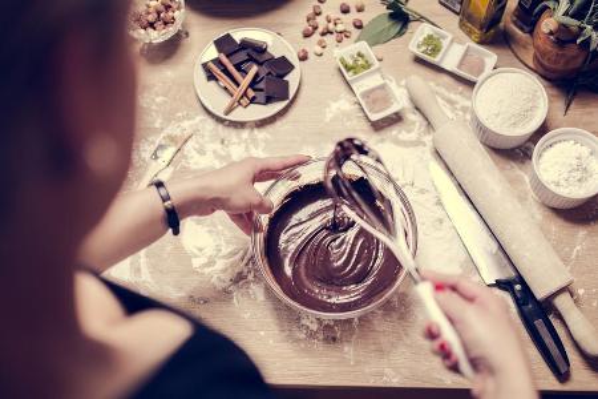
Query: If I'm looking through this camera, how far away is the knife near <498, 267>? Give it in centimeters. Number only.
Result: 118.6
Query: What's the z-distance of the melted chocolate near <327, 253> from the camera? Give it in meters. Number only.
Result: 1.196
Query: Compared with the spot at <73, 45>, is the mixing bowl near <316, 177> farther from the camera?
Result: yes
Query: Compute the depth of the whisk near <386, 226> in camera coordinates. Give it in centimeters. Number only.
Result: 118.9
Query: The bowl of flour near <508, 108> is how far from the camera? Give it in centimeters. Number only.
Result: 121.7
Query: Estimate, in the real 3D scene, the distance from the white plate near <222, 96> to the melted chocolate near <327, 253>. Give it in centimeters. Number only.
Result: 26.5
